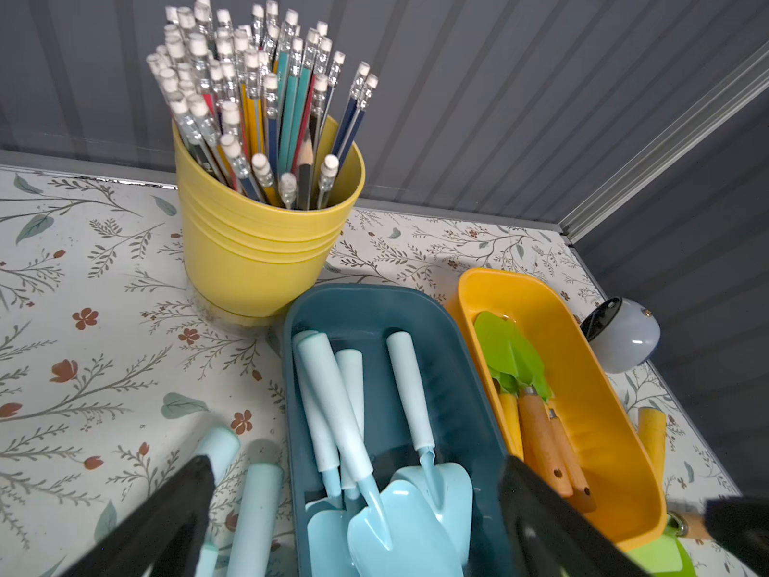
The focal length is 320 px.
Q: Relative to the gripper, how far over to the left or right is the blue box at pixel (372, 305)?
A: Just about 0.7 in to the right.
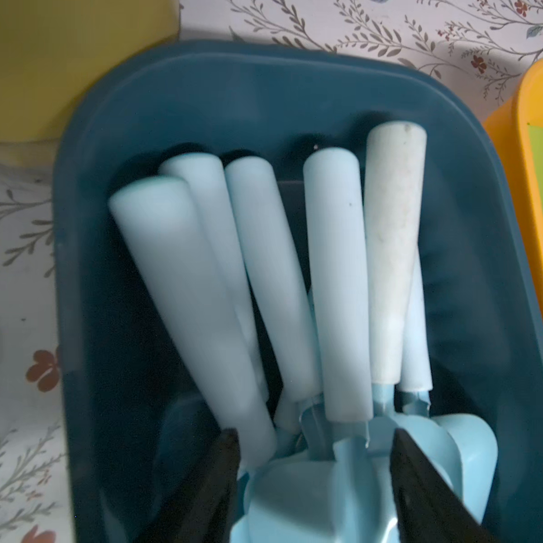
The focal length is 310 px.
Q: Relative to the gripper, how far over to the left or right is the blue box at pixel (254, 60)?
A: Just about 0.8 in to the left.
